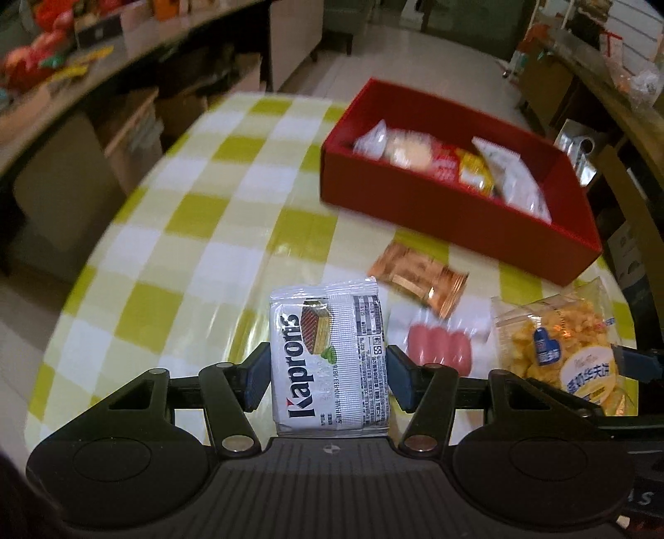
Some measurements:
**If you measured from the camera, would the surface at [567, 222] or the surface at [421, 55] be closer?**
surface at [567, 222]

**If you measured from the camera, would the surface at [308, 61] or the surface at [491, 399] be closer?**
surface at [491, 399]

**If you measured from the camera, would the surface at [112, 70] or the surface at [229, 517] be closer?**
surface at [229, 517]

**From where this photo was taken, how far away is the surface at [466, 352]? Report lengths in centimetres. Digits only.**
21.8

